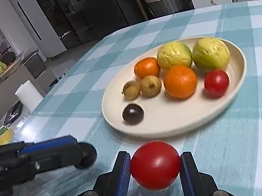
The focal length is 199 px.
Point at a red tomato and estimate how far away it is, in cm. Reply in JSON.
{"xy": [155, 169], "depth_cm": 11.1}
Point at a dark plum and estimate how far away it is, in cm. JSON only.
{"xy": [133, 113], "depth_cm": 23.3}
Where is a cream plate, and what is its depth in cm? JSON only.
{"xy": [210, 113], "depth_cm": 17.7}
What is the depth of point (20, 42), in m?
2.76
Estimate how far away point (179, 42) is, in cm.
26.2
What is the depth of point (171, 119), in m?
0.23
